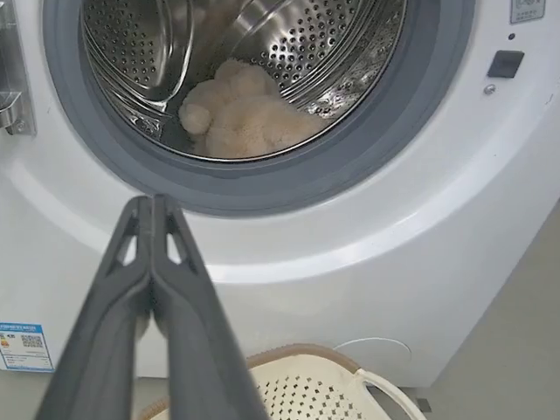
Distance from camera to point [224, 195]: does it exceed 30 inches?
No
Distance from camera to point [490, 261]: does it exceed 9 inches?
Yes
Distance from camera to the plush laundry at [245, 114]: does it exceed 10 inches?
Yes
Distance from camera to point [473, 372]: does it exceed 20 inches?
Yes
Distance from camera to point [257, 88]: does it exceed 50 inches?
No
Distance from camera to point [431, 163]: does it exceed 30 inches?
No
